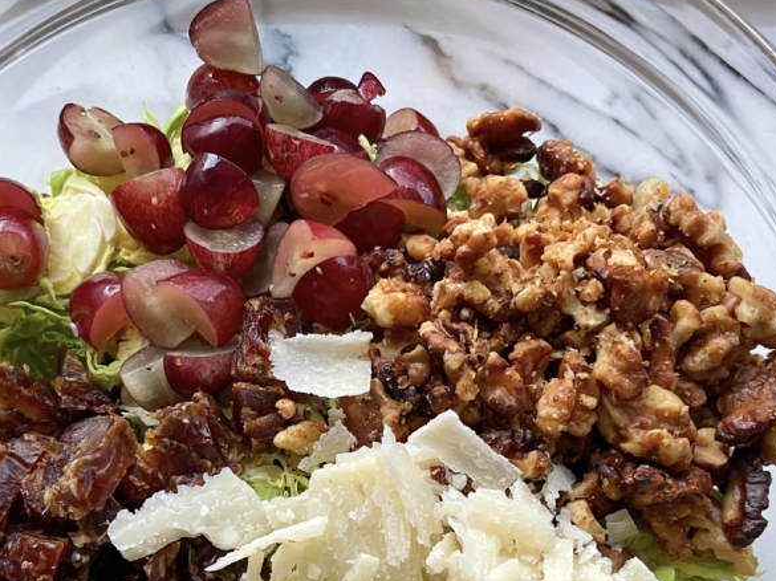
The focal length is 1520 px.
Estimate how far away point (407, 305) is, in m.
0.325
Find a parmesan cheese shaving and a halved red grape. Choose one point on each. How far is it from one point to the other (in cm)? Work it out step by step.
Parmesan cheese shaving: at (323, 364), depth ≈ 32.2 cm
Halved red grape: at (336, 187), depth ≈ 33.7 cm
Offset in the image plane ≈ 4.0 cm
Depth offset = 33.7 − 32.2 = 1.5 cm
Total distance = √(offset in the image plane² + depth offset²) = √(4.0² + 1.5²) = 4.3 cm
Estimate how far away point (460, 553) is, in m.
0.299
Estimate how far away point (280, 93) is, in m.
0.351
